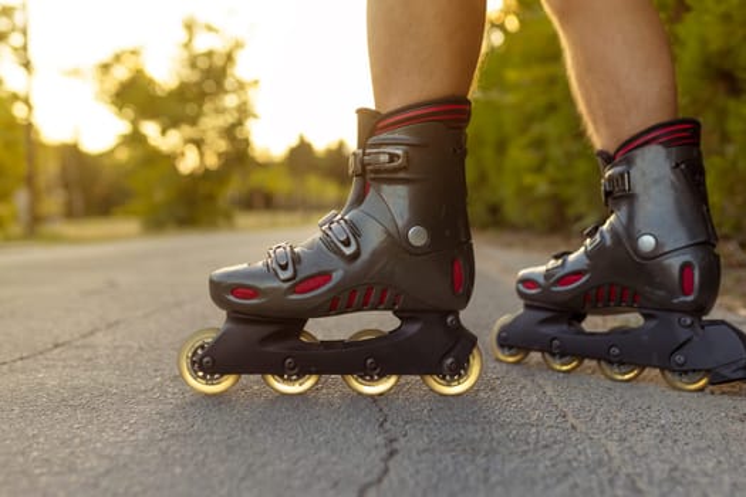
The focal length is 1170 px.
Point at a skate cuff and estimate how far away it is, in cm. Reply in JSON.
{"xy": [426, 114], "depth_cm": 136.9}
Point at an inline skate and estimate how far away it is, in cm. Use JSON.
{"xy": [361, 273], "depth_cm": 136.1}
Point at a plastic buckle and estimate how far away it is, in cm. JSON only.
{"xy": [375, 161], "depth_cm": 136.6}
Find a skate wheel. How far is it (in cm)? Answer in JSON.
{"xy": [195, 368], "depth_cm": 136.2}
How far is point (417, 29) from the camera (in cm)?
136.9
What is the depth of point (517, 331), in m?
1.559
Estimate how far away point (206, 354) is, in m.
1.350
